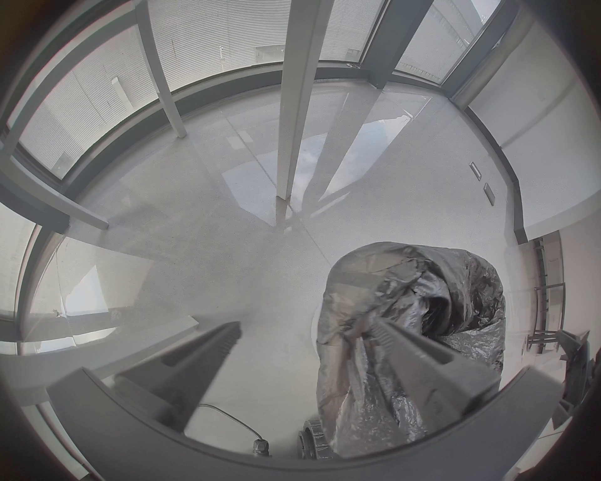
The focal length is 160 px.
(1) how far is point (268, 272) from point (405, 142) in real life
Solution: ~66.7 cm
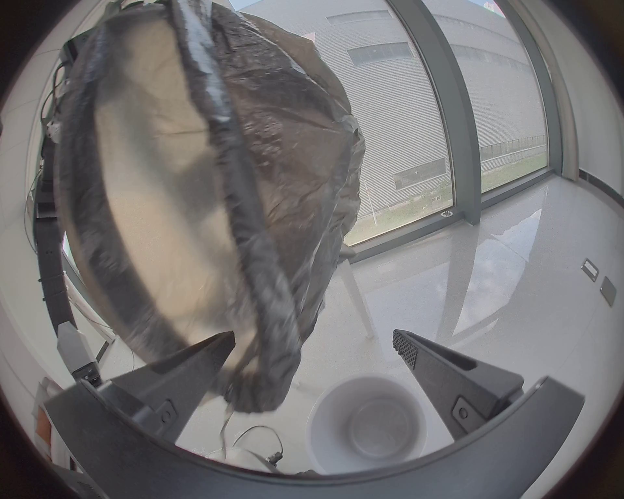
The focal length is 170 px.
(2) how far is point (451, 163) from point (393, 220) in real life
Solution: ~47.5 cm
